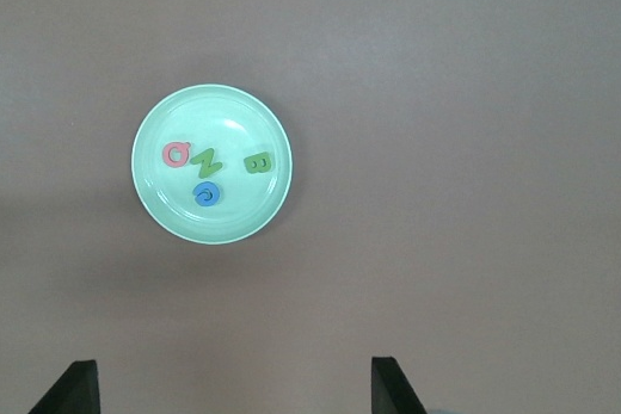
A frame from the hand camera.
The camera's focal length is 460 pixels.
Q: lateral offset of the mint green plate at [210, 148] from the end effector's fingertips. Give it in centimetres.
left: 5.4 centimeters
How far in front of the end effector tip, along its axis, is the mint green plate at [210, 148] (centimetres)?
about 43.4 centimeters
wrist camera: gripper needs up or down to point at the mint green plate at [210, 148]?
up
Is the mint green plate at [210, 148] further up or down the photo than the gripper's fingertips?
up
